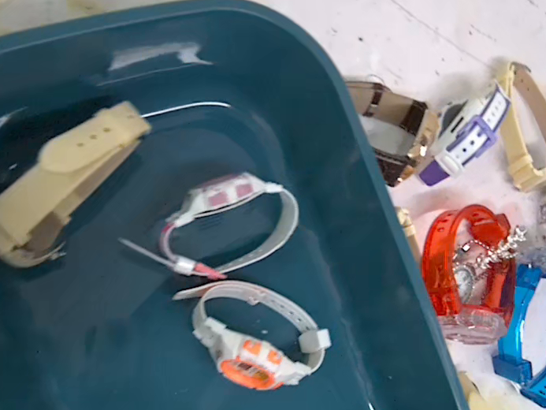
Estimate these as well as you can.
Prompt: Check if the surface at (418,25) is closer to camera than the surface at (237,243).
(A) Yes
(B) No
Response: B

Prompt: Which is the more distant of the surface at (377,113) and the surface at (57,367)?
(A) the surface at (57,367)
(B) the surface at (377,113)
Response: B

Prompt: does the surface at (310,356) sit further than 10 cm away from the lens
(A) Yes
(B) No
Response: A

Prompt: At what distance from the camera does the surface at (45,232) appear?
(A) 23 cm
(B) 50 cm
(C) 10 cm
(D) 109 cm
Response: A

